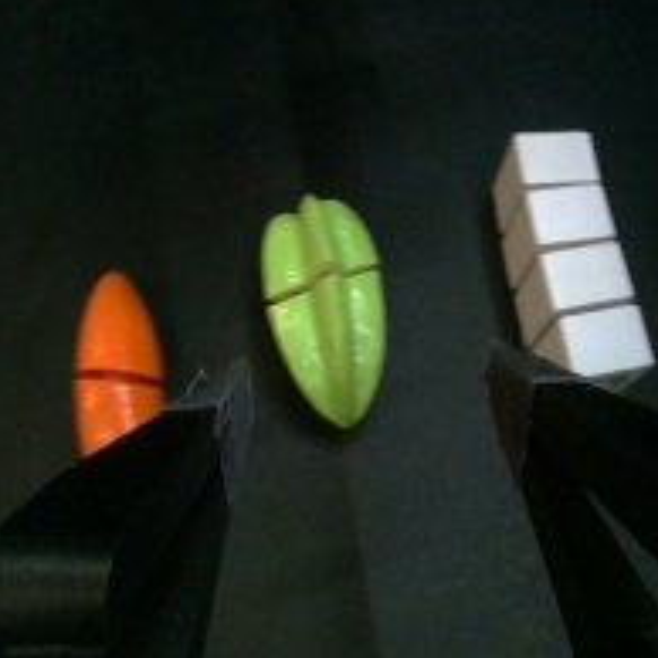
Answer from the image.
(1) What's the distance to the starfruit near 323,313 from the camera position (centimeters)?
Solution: 21.5 cm
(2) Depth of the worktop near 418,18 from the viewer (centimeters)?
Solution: 31.0 cm
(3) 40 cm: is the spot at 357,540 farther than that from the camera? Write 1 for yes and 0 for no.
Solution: 0
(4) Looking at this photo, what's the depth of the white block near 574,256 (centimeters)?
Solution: 22.4 cm
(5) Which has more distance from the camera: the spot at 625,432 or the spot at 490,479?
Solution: The spot at 490,479
